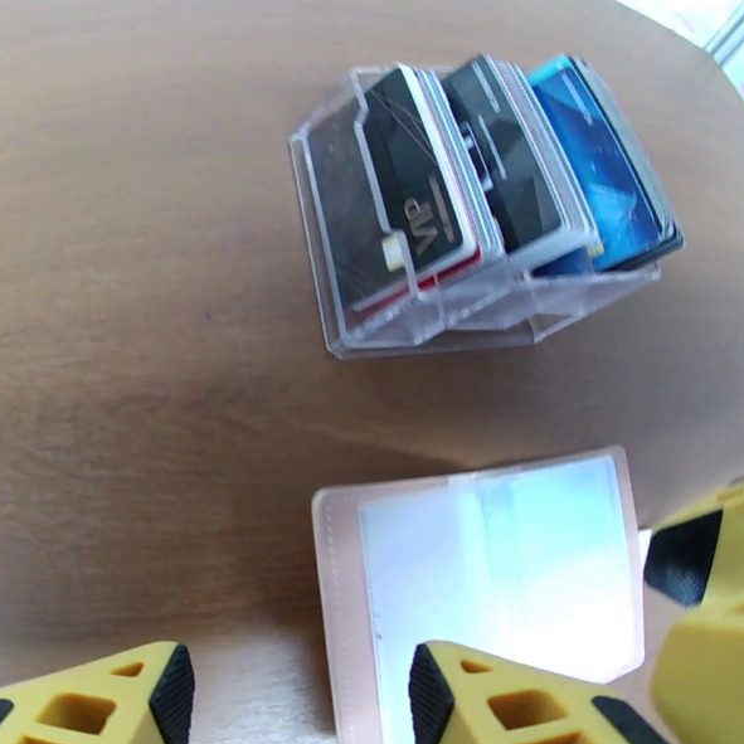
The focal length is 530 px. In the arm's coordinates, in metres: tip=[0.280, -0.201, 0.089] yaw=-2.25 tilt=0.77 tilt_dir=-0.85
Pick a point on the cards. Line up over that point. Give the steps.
Cards: pixel (433, 190)
Spot straight below the gripper: (276, 607)
Error right in the picture ≈ 0.042 m
Error up in the picture ≈ 0.129 m
Picture right, in the arm's axes = (cos(yaw), sin(yaw)) = (cos(-2.25), sin(-2.25)) = (-0.628, -0.778)
Picture up, in the arm's axes = (-sin(yaw), cos(yaw)) = (0.778, -0.628)
Move = error right × picture right + error up × picture up = 0.042 × (-0.628, -0.778) + 0.129 × (0.778, -0.628) = (0.074, -0.114) m
Target = tip + move = (0.280, -0.201) + (0.074, -0.114) = (0.354, -0.315) m
Length of the move = √(0.074² + (-0.114)²) = 0.136 m
Lined up before moving (within 0.02 m)? 0.136 ≥ 0.02, so no
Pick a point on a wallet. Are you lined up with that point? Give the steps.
Wallet: pixel (495, 568)
Spot straight below the gripper: (276, 607)
Error right in the picture ≈ 0.081 m
Error up in the picture ≈ 0.011 m
Picture right, in the arm's axes = (cos(yaw), sin(yaw)) = (cos(-2.25), sin(-2.25)) = (-0.628, -0.778)
Picture up, in the arm's axes = (-sin(yaw), cos(yaw)) = (0.778, -0.628)
Move = error right × picture right + error up × picture up = 0.081 × (-0.628, -0.778) + 0.011 × (0.778, -0.628) = (-0.042, -0.070) m
Target = tip + move = (0.280, -0.201) + (-0.042, -0.070) = (0.238, -0.271) m
Length of the move = √((-0.042)² + (-0.070)²) = 0.082 m
Lined up (within 0.02 m)? 0.082 ≥ 0.02, so no
